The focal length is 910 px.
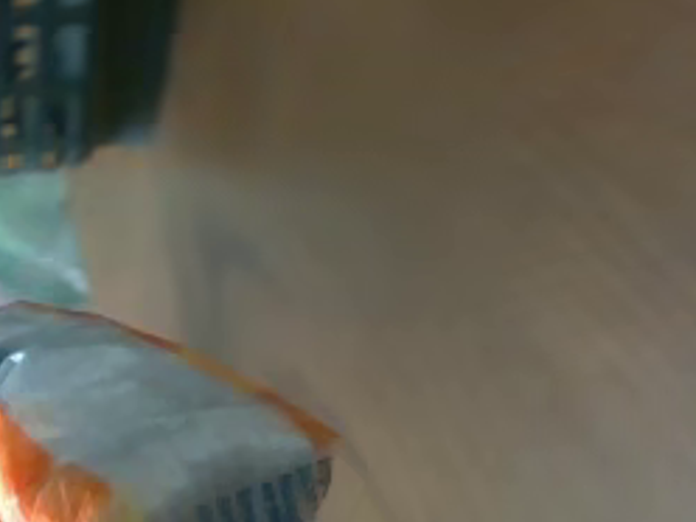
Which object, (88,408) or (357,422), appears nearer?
(88,408)

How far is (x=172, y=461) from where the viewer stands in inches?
3.01

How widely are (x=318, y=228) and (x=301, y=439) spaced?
203mm

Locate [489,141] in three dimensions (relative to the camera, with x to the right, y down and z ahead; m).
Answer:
(0.028, -0.024, 0.205)

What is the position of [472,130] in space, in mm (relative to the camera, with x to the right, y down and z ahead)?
(25, -27, 210)

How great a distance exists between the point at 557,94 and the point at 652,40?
0.02m

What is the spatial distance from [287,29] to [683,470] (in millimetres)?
207

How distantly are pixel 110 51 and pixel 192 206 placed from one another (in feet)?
0.29

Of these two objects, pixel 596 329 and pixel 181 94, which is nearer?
pixel 596 329

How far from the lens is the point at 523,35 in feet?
0.64

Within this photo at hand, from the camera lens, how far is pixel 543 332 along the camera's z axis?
0.613 feet

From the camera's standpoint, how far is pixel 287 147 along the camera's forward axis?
0.31 m

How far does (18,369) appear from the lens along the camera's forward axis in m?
0.09

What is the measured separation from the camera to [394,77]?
245 mm

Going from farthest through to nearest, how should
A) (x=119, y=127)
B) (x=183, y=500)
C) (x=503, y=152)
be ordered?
1. (x=119, y=127)
2. (x=503, y=152)
3. (x=183, y=500)

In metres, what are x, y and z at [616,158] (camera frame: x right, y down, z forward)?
(0.044, -0.017, 0.171)

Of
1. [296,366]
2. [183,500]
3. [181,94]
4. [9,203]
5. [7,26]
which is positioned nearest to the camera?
[183,500]

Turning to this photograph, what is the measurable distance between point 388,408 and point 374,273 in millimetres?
36

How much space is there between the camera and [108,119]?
18.26 inches

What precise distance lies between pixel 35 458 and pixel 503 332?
134mm

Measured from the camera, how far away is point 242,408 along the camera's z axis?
0.285 ft

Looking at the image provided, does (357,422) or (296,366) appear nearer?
(357,422)

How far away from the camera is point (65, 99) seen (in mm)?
443
